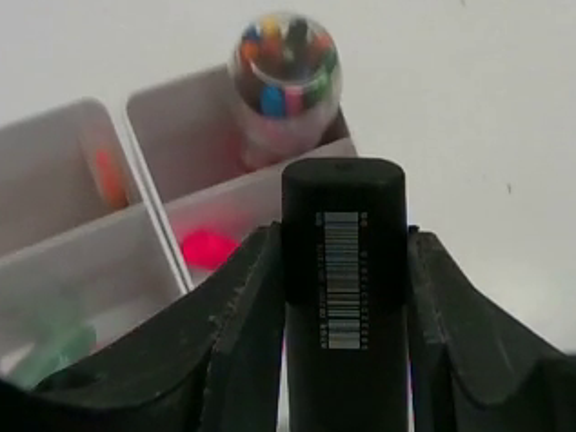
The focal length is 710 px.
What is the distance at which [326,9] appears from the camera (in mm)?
513

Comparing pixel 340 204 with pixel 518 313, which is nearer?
pixel 340 204

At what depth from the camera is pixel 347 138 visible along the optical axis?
13.19 inches

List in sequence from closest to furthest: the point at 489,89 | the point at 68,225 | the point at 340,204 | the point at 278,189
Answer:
the point at 340,204, the point at 278,189, the point at 68,225, the point at 489,89

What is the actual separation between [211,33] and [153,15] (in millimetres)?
42

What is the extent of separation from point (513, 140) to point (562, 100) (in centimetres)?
5.7

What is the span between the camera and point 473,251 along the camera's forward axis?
1.456 feet

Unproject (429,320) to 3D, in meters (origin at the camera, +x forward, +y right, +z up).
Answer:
(0.095, 0.019, -0.014)

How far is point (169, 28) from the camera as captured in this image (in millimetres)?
494

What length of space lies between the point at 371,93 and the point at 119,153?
0.215 metres

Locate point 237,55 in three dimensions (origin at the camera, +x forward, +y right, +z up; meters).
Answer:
(0.294, -0.021, 0.066)

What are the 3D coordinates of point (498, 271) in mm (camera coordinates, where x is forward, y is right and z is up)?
(439, 133, -35)

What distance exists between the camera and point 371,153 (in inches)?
18.38

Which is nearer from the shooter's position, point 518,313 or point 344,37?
point 518,313

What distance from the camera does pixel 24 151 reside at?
32.2 centimetres

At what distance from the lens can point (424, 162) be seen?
1.534 feet

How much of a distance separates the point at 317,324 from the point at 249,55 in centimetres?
17.0

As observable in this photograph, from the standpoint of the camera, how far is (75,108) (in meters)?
0.313

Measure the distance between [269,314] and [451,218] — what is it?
1.151 feet

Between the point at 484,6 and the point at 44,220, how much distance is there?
35.2 cm

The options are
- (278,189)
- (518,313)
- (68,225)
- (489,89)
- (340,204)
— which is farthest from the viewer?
(489,89)

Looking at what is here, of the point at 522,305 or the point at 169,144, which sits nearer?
the point at 169,144

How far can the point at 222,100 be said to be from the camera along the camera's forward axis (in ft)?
1.129
